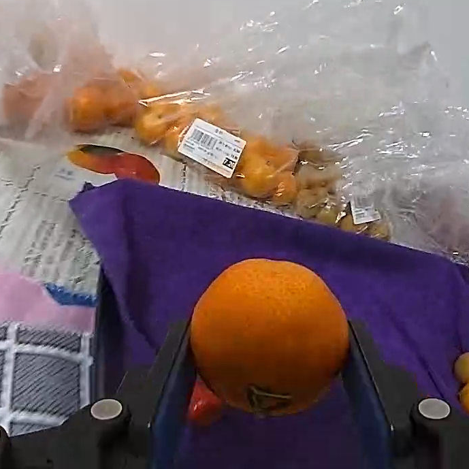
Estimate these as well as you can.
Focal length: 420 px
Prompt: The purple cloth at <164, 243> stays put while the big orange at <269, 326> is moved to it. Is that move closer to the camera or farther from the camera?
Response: farther

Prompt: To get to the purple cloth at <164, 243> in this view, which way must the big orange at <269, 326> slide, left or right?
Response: left

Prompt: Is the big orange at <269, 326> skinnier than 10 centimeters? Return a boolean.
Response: true

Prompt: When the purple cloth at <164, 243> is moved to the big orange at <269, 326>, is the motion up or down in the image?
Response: down

